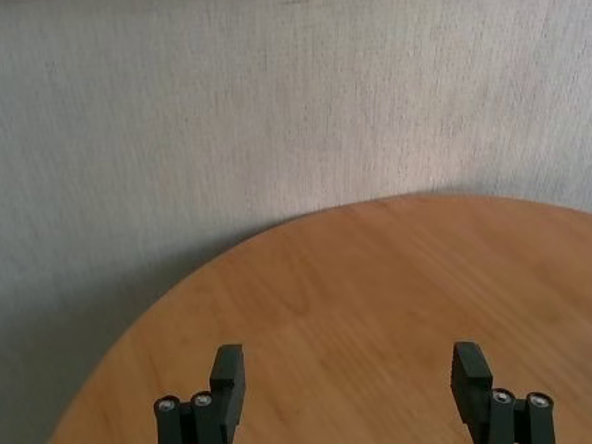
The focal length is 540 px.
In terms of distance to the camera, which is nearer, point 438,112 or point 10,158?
point 10,158

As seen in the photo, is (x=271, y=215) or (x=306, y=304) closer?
(x=306, y=304)

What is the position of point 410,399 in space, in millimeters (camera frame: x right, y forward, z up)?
(78, 361, -120)

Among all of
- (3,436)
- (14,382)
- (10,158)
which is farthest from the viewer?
(3,436)

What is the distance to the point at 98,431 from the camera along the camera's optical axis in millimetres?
356

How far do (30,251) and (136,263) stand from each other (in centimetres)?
9.2

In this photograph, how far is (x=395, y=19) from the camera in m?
0.438

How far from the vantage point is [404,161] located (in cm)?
52.7

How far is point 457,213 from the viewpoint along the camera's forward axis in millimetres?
520

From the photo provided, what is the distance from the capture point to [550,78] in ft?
1.673

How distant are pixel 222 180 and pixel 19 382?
31.1cm

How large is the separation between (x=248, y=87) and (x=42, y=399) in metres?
0.412

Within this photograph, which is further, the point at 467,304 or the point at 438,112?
the point at 438,112

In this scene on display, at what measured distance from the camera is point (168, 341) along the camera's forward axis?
0.413 m

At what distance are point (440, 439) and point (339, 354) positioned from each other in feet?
0.300

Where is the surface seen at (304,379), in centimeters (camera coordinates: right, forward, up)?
(0.6, 37.9, -11.1)

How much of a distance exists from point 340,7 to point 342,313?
0.801ft

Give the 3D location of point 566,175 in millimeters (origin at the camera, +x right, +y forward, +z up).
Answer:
(308, 593, 53)

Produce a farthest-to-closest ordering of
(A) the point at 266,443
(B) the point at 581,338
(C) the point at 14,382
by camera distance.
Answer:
(C) the point at 14,382, (B) the point at 581,338, (A) the point at 266,443

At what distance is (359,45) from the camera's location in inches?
17.48

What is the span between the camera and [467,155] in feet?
1.777

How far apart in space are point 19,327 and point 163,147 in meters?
0.238

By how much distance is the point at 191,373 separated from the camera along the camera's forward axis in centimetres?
38.8
